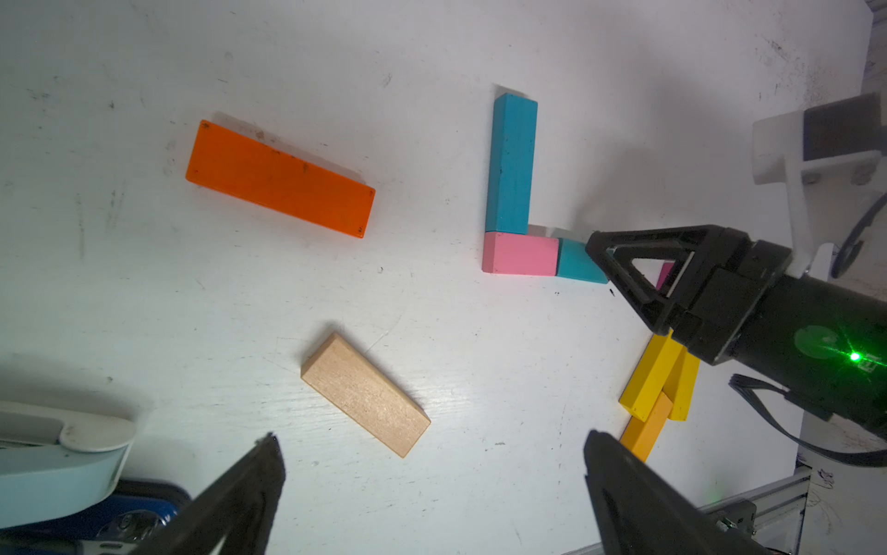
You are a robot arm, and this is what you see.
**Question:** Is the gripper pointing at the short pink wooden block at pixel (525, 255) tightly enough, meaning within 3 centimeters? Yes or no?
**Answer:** no

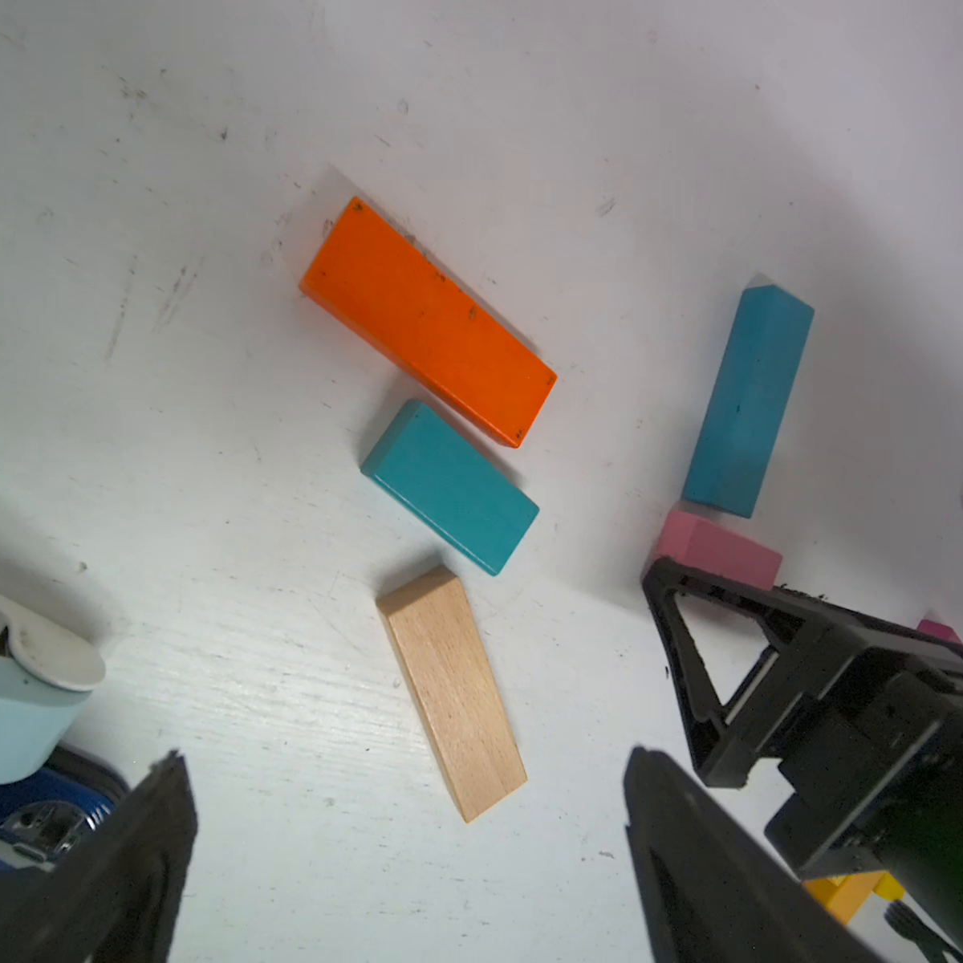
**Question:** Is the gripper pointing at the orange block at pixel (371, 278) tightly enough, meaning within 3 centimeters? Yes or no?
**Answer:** no

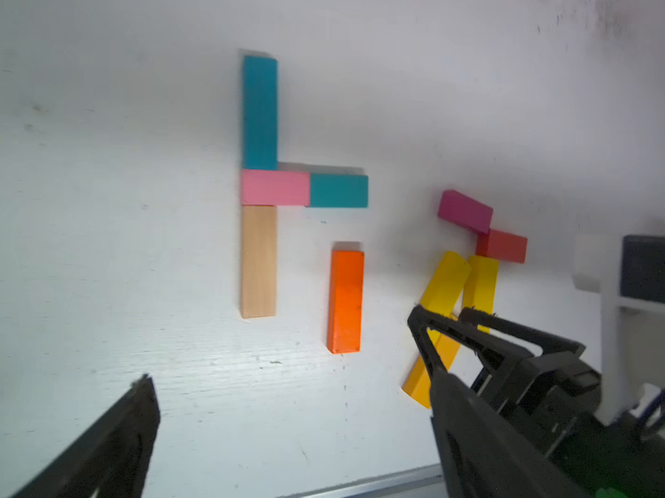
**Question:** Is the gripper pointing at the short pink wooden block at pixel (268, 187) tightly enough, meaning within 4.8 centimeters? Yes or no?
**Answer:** yes

